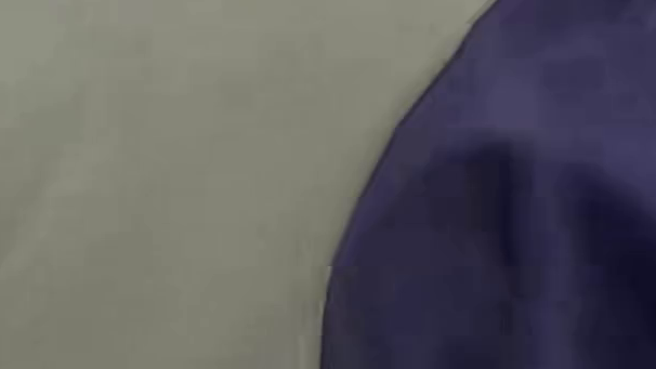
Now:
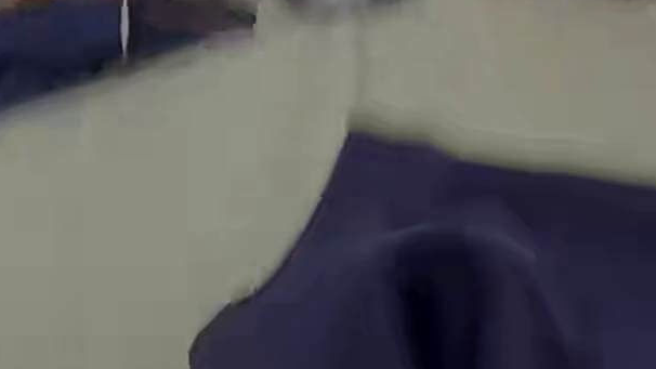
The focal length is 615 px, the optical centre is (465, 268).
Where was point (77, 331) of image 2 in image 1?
[169, 61]
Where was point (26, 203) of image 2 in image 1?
out of view
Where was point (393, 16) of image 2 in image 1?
out of view
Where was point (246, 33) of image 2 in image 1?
out of view
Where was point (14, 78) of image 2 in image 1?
out of view
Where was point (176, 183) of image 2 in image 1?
out of view
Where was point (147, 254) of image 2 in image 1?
out of view
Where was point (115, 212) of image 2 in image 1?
out of view
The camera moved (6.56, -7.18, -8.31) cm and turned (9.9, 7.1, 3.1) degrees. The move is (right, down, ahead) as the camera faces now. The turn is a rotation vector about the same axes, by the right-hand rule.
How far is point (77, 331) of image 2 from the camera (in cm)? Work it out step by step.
Same point in image 1: (169, 61)
Lens distortion: too large to triangulate
Estimated depth ~ 29.2 cm
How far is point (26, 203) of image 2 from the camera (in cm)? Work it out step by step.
Same point in image 1: out of view, so can't triangulate
Estimated depth ~ 36.5 cm
